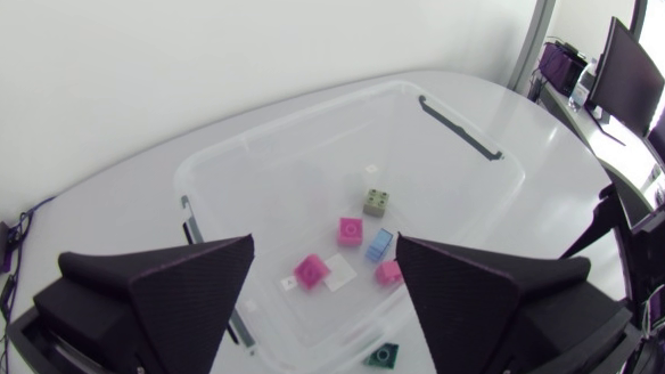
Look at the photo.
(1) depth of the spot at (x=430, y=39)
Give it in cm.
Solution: 67.2 centimetres.
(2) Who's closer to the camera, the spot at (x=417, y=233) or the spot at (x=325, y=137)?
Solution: The spot at (x=325, y=137).
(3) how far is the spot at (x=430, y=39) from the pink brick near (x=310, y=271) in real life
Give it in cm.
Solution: 75.4 centimetres.
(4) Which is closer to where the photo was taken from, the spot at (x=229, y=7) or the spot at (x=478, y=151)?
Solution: The spot at (x=478, y=151).
